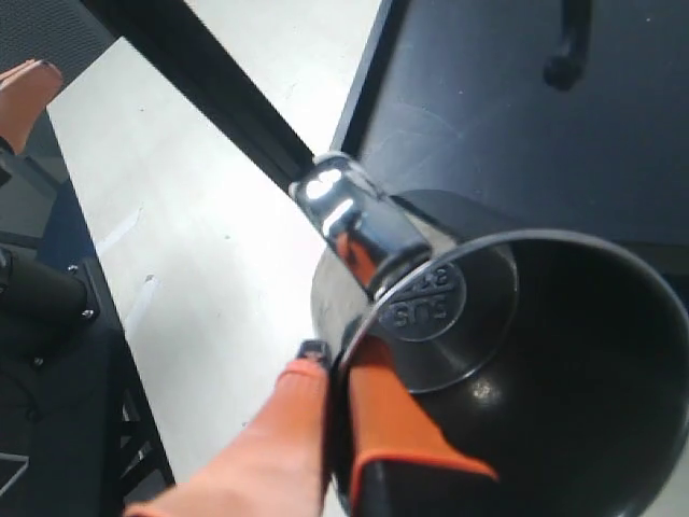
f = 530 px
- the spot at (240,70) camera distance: 18.9 cm
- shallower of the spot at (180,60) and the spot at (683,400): The spot at (683,400)
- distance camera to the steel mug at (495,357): 16.7 cm
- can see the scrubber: No
